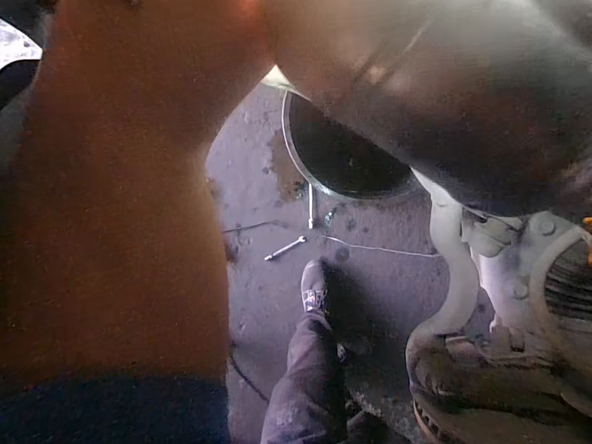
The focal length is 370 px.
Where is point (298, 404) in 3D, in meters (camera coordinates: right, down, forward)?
(0.004, 0.342, 0.695)

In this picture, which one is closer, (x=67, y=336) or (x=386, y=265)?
(x=67, y=336)

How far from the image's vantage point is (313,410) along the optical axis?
27.04 inches

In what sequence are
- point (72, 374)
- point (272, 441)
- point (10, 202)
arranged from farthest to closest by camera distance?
point (272, 441) → point (72, 374) → point (10, 202)

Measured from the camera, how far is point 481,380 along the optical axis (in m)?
0.358

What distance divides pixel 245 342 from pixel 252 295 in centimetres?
18.2

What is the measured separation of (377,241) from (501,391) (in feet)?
3.417

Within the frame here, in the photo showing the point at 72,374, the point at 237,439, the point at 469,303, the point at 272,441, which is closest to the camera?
the point at 72,374

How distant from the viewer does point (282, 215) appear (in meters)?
1.409

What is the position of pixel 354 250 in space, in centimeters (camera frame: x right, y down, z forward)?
(21.7, 10.6, 138.2)

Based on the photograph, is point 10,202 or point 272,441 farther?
point 272,441

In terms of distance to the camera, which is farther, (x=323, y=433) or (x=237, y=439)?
(x=237, y=439)

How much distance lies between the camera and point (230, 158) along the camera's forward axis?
55.11 inches

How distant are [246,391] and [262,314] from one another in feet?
0.963

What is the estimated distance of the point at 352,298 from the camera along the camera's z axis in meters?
1.390

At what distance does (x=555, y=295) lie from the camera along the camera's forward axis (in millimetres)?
362

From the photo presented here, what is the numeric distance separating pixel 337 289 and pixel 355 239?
0.202 metres

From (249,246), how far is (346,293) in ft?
1.332

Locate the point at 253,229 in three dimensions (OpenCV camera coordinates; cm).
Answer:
(-16.3, 2.9, 141.3)

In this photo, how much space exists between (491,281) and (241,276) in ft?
3.426

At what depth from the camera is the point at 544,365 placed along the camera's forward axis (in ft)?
1.129

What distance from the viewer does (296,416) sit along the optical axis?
2.200 ft

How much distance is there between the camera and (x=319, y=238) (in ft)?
4.590
